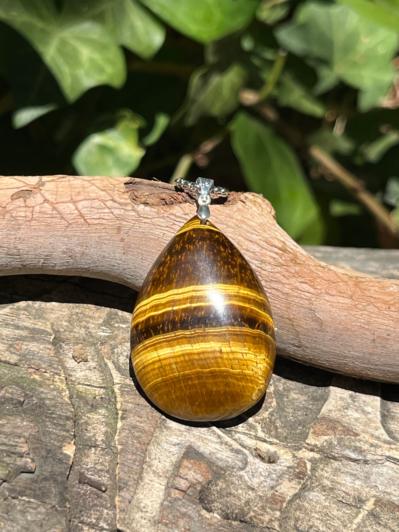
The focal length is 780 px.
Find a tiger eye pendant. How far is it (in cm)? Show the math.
Position in the image: (203, 325)
Edges: (199, 178), (205, 421)
Size in the image = √((205 − 199)² + (421 − 178)²) = 243 px
True size ≈ 5.3 cm
Depth = focal length × true size ÷ size in the image = 780 × 5.3 ÷ 243 = 17.0 cm
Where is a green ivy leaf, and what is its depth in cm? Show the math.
Position in the image: (274, 173)
Edges: (237, 114), (308, 227)
Size in the image = √((308 − 237)² + (227 − 114)²) = 133 px
True size ≈ 4.3 cm
Depth = focal length × true size ÷ size in the image = 780 × 4.3 ÷ 133 = 25.2 cm
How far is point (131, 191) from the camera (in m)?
0.187
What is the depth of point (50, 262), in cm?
18.4
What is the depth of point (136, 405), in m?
0.178
